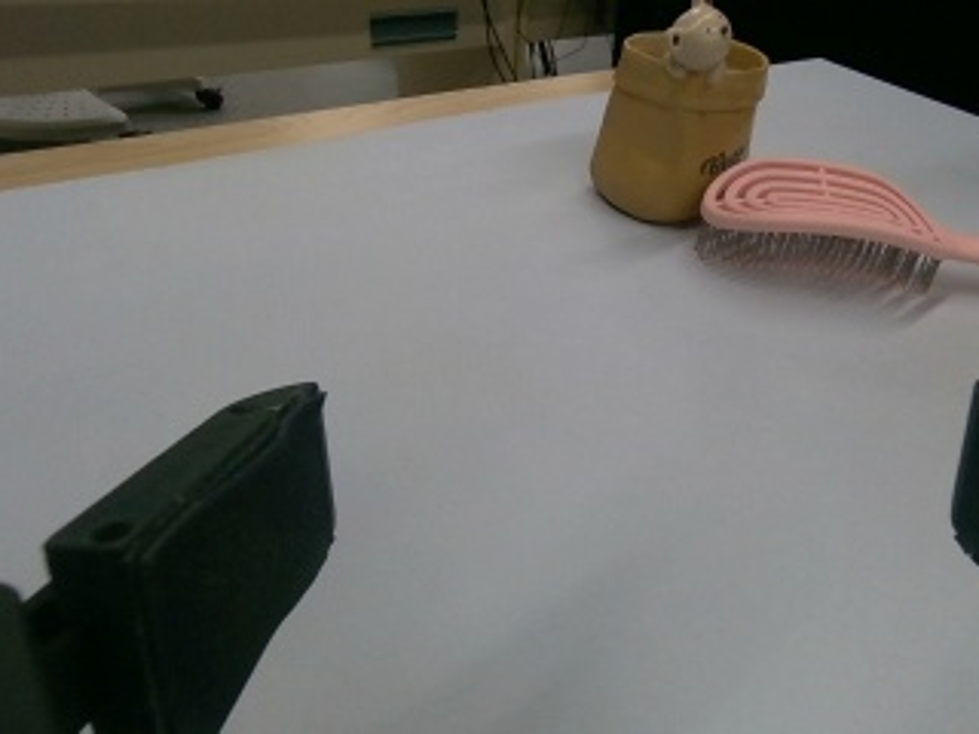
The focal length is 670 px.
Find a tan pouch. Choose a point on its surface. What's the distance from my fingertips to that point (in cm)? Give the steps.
Where the fingertips would meet: pixel (629, 411), depth ≈ 11.4 cm
Tan pouch: pixel (677, 117), depth ≈ 31.3 cm
Ahead = object depth − fingertip depth = 31.3 − 11.4 = 19.9 cm
Right of the fingertips ≈ 4.0 cm
Down from the fingertips ≈ -12.6 cm
Total distance = √(ahead² + right² + down²) = √(19.9² + 4.0² + (-12.6)²) = 23.9 cm
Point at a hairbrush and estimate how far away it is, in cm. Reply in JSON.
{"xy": [803, 218], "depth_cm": 30.6}
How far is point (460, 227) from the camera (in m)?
0.326
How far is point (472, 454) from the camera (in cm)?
21.4
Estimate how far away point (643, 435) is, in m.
0.229
